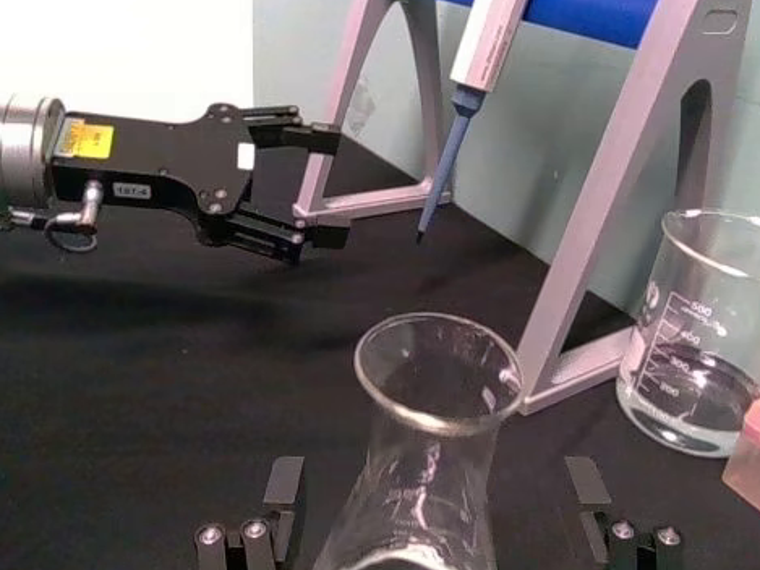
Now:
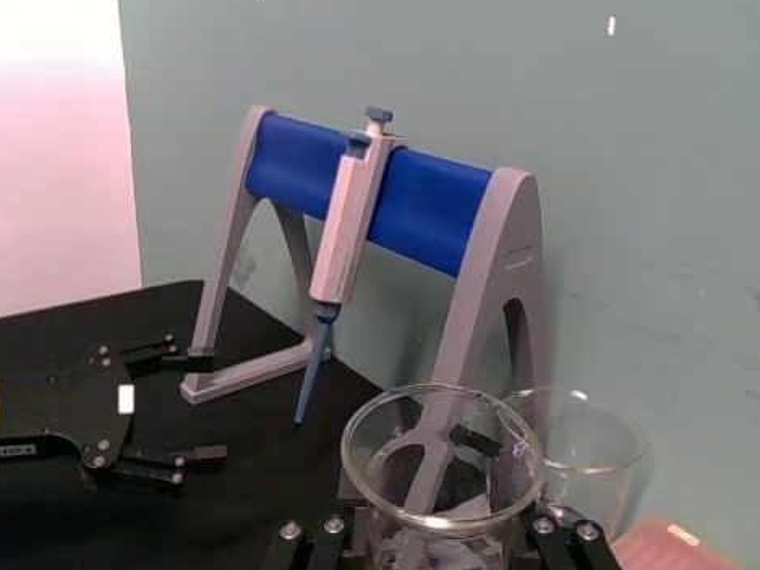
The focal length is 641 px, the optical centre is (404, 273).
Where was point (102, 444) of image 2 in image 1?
[220, 193]
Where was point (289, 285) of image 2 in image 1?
[411, 122]
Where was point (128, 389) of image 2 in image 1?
[249, 147]
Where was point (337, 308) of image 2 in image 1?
[480, 98]
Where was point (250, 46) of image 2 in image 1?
out of view
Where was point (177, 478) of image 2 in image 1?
[297, 239]
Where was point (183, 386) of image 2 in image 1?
[296, 206]
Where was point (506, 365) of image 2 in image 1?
[660, 199]
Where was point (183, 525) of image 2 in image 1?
[292, 324]
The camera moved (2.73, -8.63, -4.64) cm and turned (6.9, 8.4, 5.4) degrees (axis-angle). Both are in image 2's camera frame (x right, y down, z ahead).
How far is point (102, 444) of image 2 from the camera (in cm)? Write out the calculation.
In image 1: (220, 193)
Lens distortion: small
With the camera's turn undone = (220, 193) rotated by (-6.9, -8.4, -5.4) degrees = (111, 291)
Disparity in y = 291 − 444 = -153 px
Pixels from centre = 291 − 273 = 18 px
Depth = (focal length × move down − pixels from centre × move ahead) ÷ disparity = (641 × (-8.63) − 18 × (-4.64)) ÷ (-153) = (-5531.83 − (-83.52)) ÷ (-153) = -5448.31 ÷ (-153) = 35.6 cm
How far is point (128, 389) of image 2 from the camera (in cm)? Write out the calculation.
In image 1: (249, 147)
Lens distortion: small
With the camera's turn undone = (249, 147) rotated by (-6.9, -8.4, -5.4) degrees = (140, 242)
Disparity in y = 242 − 389 = -147 px
Pixels from centre = 242 − 273 = -31 px
Depth = (focal length × move down − pixels from centre × move ahead) ÷ disparity = (641 × (-8.63) − (-31) × (-4.64)) ÷ (-147) = (-5531.83 − 143.84) ÷ (-147) = -5675.67 ÷ (-147) = 38.6 cm
